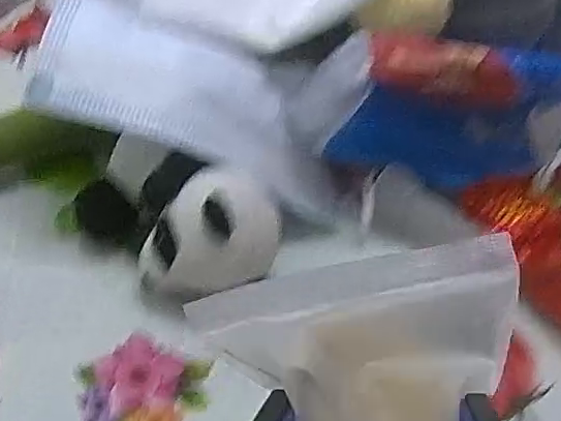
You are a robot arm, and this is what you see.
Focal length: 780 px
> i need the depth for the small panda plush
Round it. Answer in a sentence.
It's roughly 13 inches from the lens.
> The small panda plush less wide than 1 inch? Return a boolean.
false
